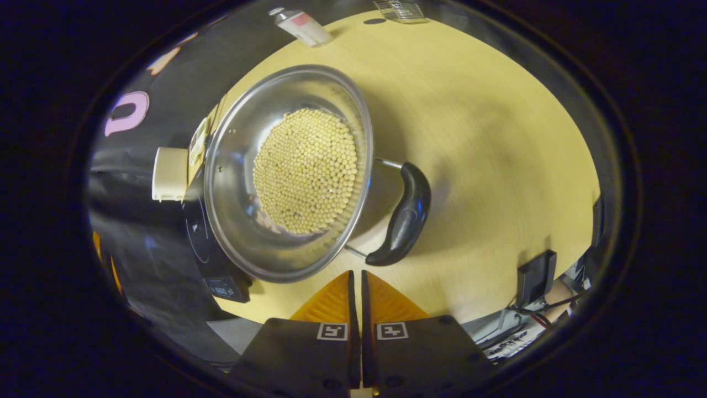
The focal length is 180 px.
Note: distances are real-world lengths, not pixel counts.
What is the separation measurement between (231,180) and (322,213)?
0.18m

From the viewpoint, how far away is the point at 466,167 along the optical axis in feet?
0.49

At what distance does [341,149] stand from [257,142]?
0.16m

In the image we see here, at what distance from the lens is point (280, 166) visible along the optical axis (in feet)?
0.75

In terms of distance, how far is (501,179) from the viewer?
133 mm

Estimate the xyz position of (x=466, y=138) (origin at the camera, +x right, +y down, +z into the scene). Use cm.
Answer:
(12.0, -7.8, 14.6)

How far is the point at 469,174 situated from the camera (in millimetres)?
148

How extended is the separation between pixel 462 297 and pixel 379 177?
7.41 inches

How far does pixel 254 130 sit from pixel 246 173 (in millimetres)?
83

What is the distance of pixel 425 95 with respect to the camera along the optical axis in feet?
0.52

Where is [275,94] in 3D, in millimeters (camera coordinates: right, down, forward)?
(-105, -168, 180)

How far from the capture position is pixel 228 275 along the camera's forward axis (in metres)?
0.25

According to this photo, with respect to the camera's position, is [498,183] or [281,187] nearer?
[498,183]

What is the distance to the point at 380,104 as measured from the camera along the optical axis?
18.1 cm

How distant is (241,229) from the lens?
227 millimetres

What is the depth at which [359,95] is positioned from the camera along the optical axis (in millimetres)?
109

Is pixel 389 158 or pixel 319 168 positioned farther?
pixel 319 168

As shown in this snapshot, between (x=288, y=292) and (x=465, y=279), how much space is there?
0.27 metres

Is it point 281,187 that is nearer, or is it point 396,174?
point 396,174

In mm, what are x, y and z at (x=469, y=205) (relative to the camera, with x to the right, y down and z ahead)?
(117, 3, 150)

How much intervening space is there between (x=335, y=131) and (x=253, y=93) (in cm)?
14.2
